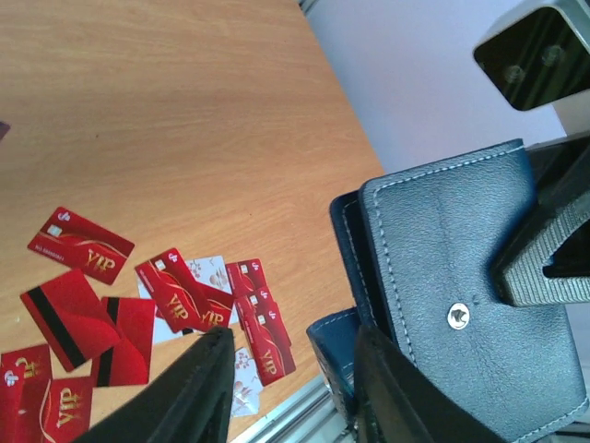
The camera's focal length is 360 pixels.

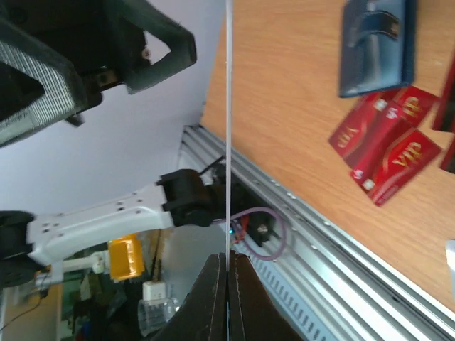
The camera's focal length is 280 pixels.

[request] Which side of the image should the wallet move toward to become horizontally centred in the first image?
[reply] Left
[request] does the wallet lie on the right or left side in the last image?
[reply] Right
